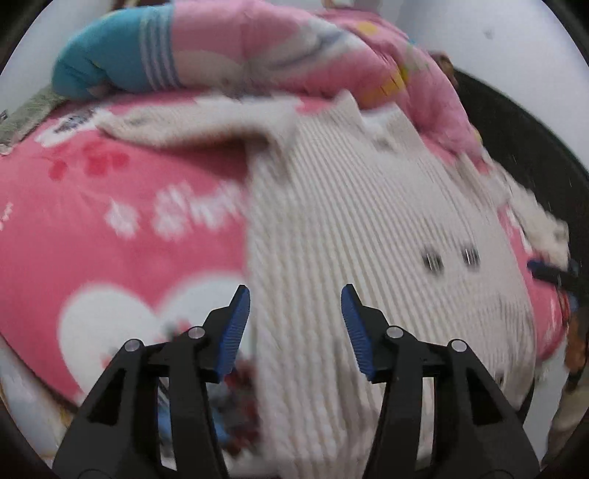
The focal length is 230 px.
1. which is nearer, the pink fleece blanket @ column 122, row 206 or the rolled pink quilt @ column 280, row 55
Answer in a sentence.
In this photo, of the pink fleece blanket @ column 122, row 206 and the rolled pink quilt @ column 280, row 55, the one closer to the camera is the pink fleece blanket.
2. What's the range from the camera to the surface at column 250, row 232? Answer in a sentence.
Along the camera's viewing axis, the surface at column 250, row 232 is 19.2 cm out.
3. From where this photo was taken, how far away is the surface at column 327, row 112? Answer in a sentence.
Looking through the camera, the surface at column 327, row 112 is about 42.3 cm away.
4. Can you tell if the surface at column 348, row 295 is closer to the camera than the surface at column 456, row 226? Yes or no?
yes
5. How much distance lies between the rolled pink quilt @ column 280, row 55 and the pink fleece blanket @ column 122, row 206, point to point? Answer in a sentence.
The distance separating the rolled pink quilt @ column 280, row 55 and the pink fleece blanket @ column 122, row 206 is roughly 52.6 cm.
